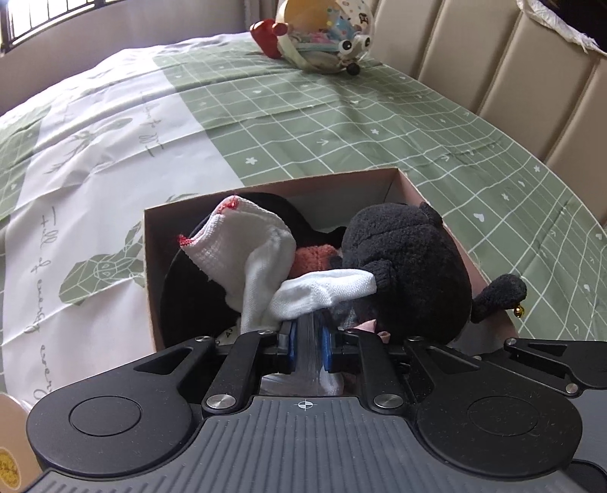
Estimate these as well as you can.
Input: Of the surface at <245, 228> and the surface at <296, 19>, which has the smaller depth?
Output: The surface at <245, 228>
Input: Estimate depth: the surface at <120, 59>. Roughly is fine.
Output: 603 mm
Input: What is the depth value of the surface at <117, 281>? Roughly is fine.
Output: 195 mm
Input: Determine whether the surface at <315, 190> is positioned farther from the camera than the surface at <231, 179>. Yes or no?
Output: No
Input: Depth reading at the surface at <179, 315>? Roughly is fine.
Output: 137 mm
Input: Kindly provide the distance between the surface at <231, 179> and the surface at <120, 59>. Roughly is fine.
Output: 812 mm
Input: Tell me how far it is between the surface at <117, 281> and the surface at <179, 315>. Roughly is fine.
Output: 105 mm
